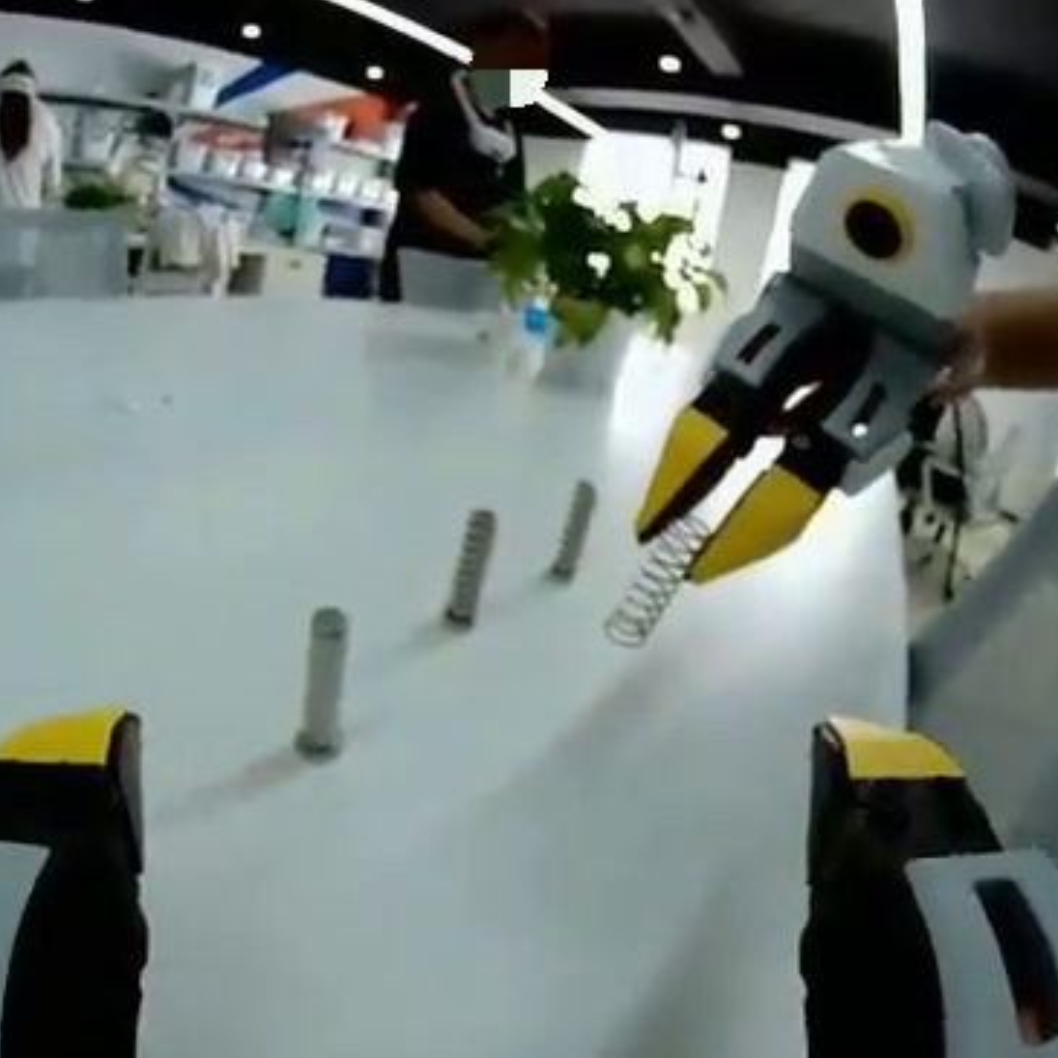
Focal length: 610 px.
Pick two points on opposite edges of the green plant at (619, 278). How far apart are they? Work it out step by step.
True size ≈ 32.9 cm
Edges: (531, 190), (675, 334)
Size in the image = sqrt((675 - 531)^2 + (334 - 190)^2) = 204 px
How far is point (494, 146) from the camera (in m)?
1.455
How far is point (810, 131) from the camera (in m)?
4.249
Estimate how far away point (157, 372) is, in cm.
57.1
